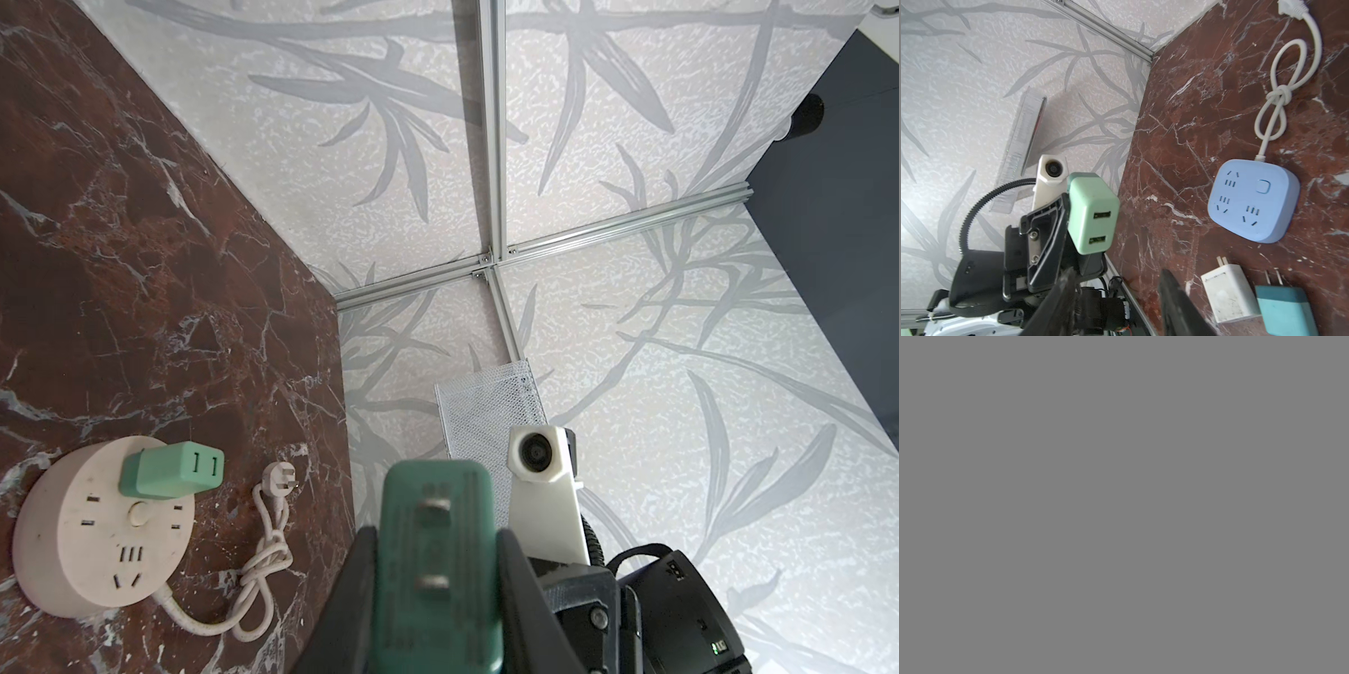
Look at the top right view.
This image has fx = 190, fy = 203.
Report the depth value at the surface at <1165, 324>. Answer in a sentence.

From the viewpoint of this photo, the surface at <1165, 324> is 83 millimetres away.

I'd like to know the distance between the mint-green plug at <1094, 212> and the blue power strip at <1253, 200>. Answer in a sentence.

Between the mint-green plug at <1094, 212> and the blue power strip at <1253, 200>, the distance is 241 millimetres.

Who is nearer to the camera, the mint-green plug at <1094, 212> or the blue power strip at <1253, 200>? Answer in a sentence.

In the comparison between the mint-green plug at <1094, 212> and the blue power strip at <1253, 200>, the closer to the camera is the mint-green plug.

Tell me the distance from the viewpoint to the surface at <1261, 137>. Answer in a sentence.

The camera sees the surface at <1261, 137> at a depth of 293 millimetres.

